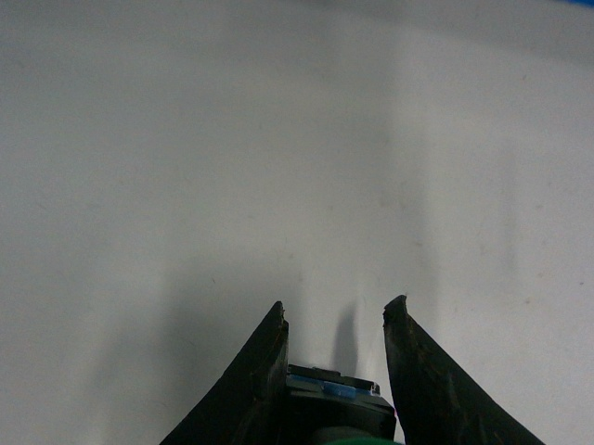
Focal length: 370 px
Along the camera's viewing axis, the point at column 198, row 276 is 13 cm out.
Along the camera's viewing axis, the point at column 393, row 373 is 9 cm out.
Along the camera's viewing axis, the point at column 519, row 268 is 15 cm out.
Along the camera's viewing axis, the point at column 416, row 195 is 15 cm out.
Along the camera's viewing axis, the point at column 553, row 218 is 15 cm out.
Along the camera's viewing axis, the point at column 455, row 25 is 17 cm out.
